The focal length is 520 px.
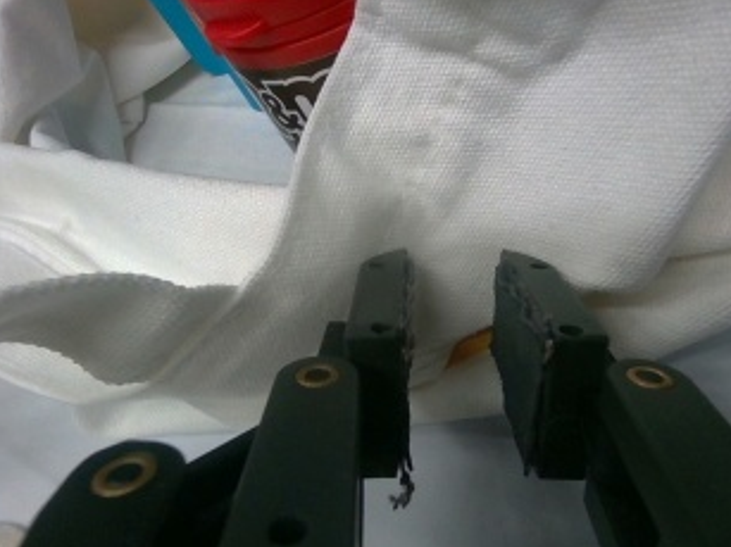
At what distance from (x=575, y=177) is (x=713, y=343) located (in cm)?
5.1

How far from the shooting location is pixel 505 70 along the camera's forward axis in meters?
0.088

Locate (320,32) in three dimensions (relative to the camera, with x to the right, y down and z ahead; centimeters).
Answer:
(-0.8, -4.5, 9.8)

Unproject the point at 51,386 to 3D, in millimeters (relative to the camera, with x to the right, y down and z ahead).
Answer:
(-63, 23, 108)

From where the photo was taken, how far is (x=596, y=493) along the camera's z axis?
0.067 metres

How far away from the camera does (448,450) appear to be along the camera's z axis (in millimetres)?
113

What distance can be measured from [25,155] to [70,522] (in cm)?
12.5

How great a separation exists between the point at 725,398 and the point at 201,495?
9.6 cm

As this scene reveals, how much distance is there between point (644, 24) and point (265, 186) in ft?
0.252

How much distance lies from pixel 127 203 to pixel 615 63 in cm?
10.9

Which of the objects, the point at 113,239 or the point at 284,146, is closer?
the point at 113,239

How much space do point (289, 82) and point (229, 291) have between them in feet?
0.151

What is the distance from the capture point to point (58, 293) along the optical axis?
69mm

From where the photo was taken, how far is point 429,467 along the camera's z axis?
4.46 inches

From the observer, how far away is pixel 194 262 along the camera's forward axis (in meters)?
0.122

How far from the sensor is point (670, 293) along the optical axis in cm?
9.3

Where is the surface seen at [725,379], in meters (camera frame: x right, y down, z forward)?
(0.072, 0.021, 0.098)

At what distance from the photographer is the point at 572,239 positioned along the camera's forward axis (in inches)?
3.48

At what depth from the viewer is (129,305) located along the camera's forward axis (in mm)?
79

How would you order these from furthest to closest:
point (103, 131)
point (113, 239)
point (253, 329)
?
1. point (103, 131)
2. point (113, 239)
3. point (253, 329)

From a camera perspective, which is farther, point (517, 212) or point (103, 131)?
point (103, 131)

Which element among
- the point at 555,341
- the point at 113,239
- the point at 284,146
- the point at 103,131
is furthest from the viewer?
the point at 103,131

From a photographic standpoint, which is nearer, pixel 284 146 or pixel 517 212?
pixel 517 212
